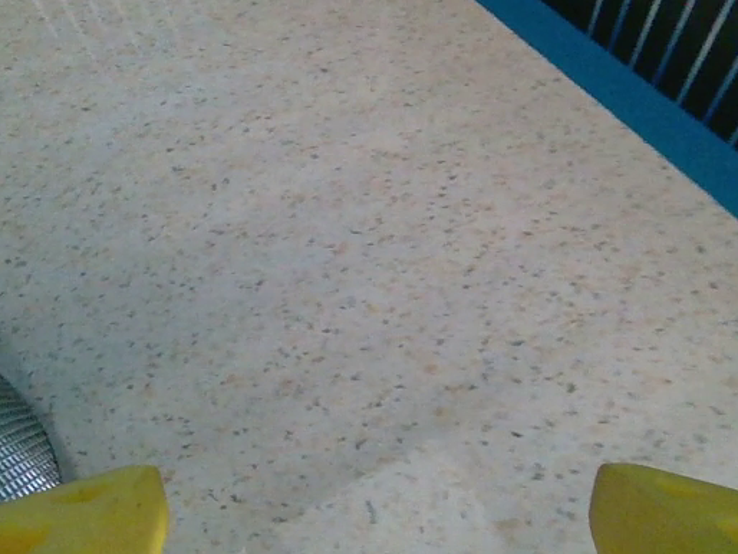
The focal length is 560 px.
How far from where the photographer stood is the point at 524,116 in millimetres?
294

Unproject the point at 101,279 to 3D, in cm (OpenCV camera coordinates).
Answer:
(-11.9, 0.1, 24.9)

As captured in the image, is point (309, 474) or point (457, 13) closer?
point (309, 474)

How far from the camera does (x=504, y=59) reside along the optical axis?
0.32 meters

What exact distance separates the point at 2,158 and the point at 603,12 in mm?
345

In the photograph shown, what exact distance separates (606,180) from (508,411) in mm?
129

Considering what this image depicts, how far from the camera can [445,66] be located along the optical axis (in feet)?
1.05

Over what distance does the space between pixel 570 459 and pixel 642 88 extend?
22.2 cm

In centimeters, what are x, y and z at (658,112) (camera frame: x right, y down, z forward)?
(15.6, -8.9, 30.2)

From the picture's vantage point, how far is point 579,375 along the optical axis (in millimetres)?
211

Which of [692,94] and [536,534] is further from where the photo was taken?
[692,94]

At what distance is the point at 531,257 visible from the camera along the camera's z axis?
9.57 inches

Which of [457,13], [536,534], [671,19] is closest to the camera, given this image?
[536,534]

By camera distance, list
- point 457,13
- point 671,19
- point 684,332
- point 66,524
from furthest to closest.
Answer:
1. point 457,13
2. point 671,19
3. point 684,332
4. point 66,524

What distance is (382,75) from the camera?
319mm

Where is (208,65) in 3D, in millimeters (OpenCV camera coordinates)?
(-95, -125, 333)

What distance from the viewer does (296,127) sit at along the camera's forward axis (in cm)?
29.9

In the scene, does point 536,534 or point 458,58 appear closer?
point 536,534

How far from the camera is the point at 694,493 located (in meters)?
0.08

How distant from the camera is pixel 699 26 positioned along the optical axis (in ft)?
0.91

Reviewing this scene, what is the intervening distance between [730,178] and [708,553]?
262 millimetres

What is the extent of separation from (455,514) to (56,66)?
1.113ft

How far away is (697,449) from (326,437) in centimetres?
13.1
